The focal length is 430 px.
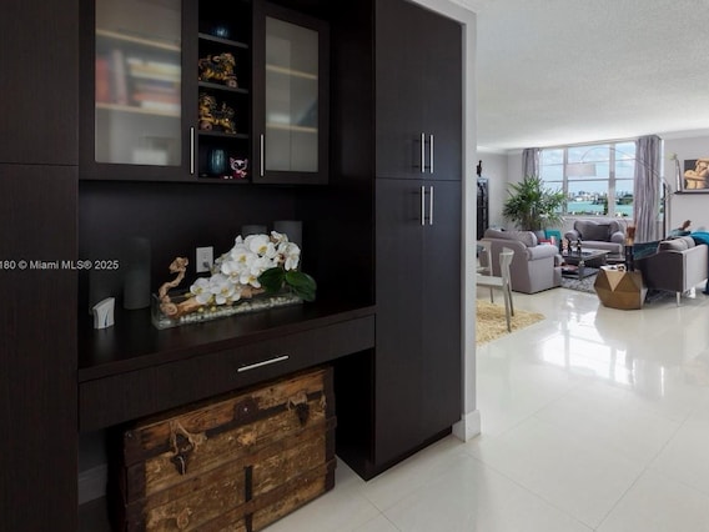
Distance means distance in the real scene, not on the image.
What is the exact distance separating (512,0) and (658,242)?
169 inches

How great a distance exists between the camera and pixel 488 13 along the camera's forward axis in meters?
2.65

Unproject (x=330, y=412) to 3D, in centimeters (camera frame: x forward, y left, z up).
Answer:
(185, 10, -63)

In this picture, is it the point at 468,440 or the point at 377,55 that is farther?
the point at 468,440

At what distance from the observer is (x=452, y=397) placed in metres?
2.25

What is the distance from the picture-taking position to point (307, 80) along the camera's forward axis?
6.50 feet

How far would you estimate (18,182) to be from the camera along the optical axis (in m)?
1.08

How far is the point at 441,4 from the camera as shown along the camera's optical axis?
206 cm

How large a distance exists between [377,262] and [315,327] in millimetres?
401

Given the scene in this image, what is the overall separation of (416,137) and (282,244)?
779 mm

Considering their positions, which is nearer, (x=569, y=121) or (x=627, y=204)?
(x=569, y=121)

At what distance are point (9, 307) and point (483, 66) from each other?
397 centimetres

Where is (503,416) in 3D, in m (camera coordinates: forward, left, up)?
(2.57, -0.89, -0.90)

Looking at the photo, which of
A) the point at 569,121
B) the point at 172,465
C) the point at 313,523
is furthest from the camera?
the point at 569,121

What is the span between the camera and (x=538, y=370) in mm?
3294

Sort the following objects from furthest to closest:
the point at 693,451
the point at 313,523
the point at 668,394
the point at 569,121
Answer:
the point at 569,121 → the point at 668,394 → the point at 693,451 → the point at 313,523

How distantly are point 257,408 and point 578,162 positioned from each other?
10.4 m

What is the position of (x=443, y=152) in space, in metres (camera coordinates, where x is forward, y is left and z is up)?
(2.10, -0.44, 0.55)

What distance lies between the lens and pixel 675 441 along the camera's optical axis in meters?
2.27

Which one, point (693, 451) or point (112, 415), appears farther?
point (693, 451)

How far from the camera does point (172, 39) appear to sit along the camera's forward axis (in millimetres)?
1588

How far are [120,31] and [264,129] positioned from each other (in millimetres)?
581

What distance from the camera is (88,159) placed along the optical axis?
4.69 ft
